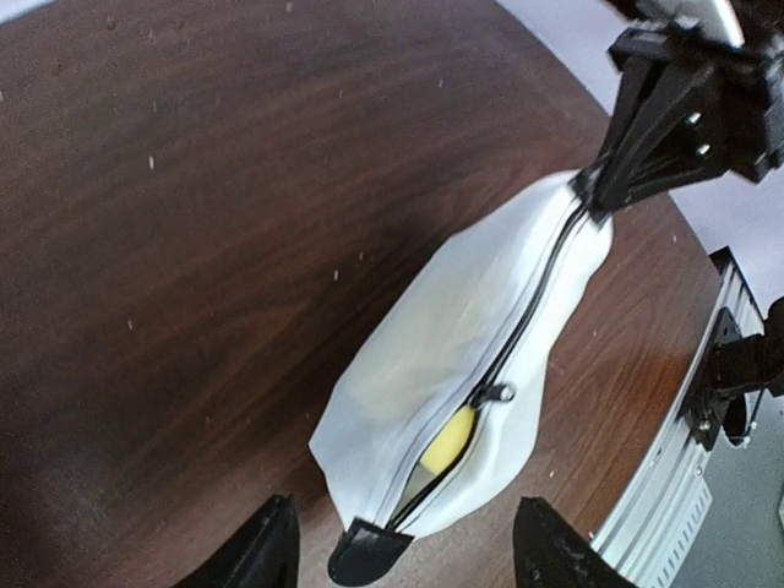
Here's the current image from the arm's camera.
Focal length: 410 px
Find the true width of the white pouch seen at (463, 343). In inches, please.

3.6 inches or so.

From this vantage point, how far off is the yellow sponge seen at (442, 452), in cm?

Roughly 15.5 centimetres.

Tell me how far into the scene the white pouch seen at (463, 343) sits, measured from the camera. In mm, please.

It's 168 millimetres away.

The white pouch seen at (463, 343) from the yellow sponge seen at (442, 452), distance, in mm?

Around 45 millimetres, point to point.

